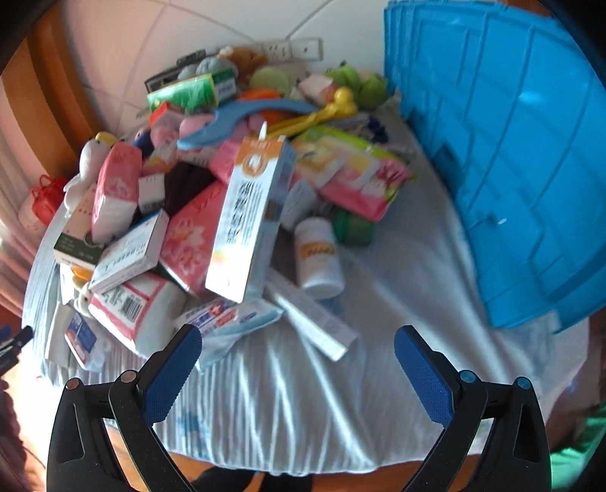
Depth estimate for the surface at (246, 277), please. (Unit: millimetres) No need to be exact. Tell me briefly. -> Around 187 mm.
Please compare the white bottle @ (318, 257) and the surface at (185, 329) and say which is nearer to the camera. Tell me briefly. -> The closer one is the surface at (185, 329).
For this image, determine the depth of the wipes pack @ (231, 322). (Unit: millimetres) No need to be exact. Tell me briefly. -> It's roughly 202 mm from the lens.
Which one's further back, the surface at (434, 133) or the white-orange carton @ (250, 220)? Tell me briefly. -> My answer is the surface at (434, 133).
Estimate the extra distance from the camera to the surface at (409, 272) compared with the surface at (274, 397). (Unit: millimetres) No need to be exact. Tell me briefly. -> 54 mm farther.
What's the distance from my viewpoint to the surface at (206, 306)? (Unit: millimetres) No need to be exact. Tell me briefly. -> It's roughly 213 mm from the lens.
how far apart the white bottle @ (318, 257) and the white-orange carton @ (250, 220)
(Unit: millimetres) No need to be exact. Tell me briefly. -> Just about 75 mm.
